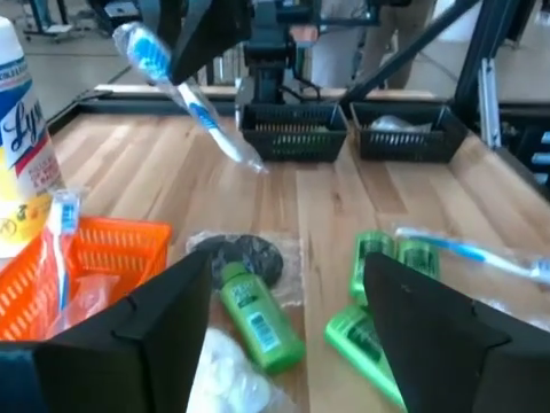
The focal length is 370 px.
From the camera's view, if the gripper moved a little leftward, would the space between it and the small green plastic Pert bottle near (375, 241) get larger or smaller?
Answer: larger
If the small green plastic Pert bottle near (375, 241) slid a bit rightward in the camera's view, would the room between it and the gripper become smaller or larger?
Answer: larger
